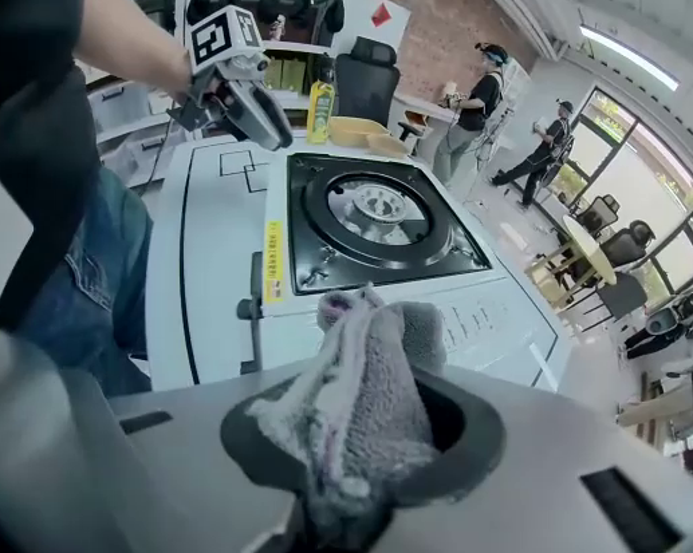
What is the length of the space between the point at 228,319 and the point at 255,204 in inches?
7.82

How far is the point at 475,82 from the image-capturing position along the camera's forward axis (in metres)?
1.956

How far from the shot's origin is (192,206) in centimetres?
29.2

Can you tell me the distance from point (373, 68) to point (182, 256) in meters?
1.757

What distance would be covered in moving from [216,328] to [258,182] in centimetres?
27.4

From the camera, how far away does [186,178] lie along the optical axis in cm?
32.6

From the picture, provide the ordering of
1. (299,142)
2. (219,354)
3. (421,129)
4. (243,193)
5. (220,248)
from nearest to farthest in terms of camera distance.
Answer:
(219,354) < (220,248) < (243,193) < (299,142) < (421,129)

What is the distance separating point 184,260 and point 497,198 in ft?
11.558

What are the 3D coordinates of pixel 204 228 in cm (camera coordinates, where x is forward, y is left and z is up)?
(27.6, 21.9, 6.9)

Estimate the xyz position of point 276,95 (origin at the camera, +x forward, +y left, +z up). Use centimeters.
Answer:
(127.0, 61.2, 146.3)

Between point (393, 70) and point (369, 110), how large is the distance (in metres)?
0.395

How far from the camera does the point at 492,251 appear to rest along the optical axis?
36.3 centimetres

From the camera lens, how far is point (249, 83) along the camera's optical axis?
18.9 cm

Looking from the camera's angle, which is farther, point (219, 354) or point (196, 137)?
point (196, 137)

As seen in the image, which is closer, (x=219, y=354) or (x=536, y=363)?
(x=219, y=354)

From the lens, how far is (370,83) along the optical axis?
1.138m

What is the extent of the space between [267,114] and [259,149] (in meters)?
0.222

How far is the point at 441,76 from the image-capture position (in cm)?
185.6

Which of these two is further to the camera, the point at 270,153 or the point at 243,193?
the point at 270,153

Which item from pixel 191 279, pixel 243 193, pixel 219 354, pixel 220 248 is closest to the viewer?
pixel 219 354

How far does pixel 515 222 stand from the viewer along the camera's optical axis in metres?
2.178

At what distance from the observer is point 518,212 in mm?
2401

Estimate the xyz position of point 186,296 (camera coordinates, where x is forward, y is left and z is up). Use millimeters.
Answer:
(220, 196, -28)
